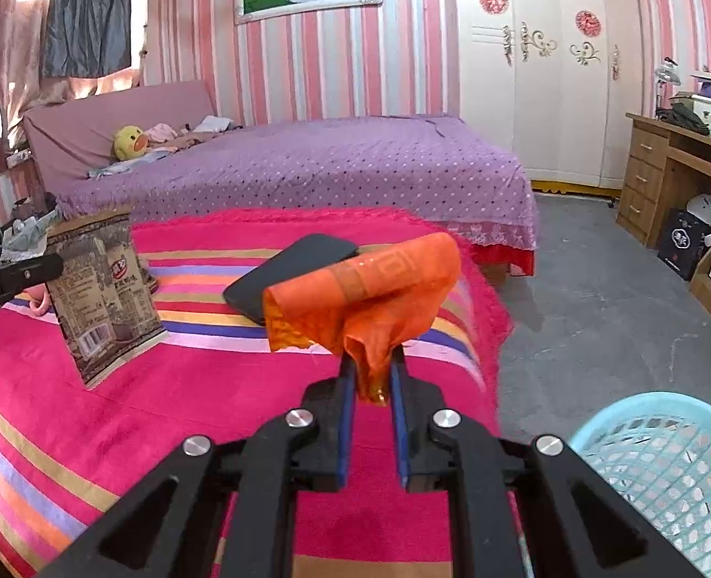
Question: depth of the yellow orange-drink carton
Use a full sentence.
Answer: The camera can't see the yellow orange-drink carton from here.

